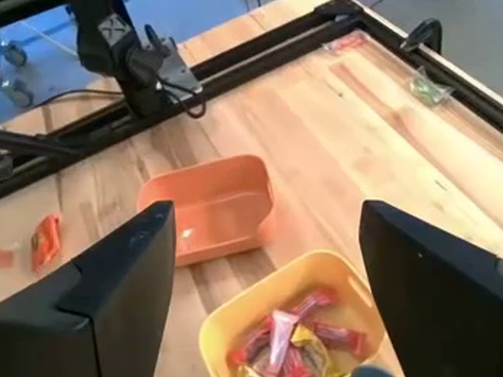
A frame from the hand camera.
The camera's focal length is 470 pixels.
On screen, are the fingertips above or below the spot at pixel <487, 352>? Above.
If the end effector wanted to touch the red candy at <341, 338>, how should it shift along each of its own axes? 3.6in to the right, 10.5in down, 9.5in forward.
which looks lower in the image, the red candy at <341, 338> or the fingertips The red candy at <341, 338>.
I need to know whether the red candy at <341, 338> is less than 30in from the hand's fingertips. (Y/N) Y.
